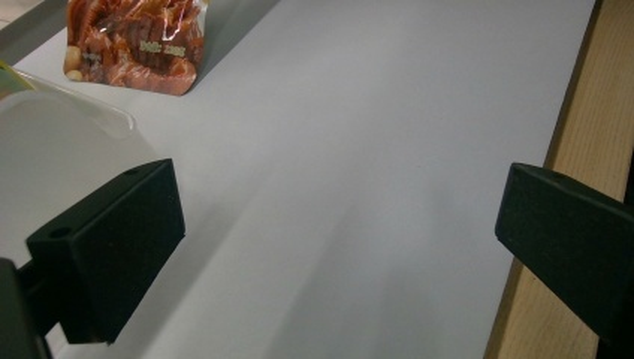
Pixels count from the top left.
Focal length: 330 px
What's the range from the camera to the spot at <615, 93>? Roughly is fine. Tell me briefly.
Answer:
Roughly 0.16 metres.
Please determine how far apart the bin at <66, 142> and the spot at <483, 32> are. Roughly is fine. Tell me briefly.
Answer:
0.23 metres
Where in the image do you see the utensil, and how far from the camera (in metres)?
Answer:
I can't answer that: there isn't a utensil in the photo.
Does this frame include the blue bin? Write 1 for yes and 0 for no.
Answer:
0
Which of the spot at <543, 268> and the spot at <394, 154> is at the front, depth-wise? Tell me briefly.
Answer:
the spot at <543, 268>
